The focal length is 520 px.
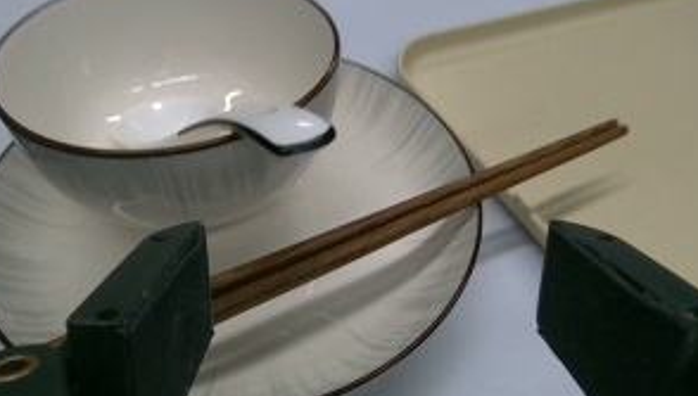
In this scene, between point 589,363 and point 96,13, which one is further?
point 96,13

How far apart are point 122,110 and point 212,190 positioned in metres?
0.080

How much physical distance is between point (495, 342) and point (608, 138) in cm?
9.9

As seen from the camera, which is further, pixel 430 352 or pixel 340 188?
pixel 340 188

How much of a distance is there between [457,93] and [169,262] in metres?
0.233

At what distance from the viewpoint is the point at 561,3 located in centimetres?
33.8

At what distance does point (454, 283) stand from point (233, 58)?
134 millimetres

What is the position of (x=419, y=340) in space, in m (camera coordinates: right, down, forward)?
(0.020, 0.042, 0.150)

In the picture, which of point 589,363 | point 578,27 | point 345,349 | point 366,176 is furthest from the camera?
point 578,27

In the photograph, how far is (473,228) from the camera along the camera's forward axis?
0.599 ft

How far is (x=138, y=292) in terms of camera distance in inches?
2.71

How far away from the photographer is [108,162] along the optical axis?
0.137 m

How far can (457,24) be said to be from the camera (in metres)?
0.313

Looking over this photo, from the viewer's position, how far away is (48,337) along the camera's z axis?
0.154 m

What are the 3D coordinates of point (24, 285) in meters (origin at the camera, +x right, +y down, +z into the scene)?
(-0.110, 0.030, 0.166)

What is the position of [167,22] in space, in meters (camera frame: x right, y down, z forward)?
(-0.076, -0.073, 0.214)

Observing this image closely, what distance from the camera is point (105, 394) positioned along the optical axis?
62 mm

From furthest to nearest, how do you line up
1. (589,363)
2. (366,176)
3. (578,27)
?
(578,27), (366,176), (589,363)

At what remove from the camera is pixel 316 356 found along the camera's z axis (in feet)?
0.549

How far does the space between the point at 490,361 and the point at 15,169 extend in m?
0.189

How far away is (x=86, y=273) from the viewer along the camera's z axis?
185 mm

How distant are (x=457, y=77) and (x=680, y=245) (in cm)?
13.9

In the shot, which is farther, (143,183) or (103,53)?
(103,53)
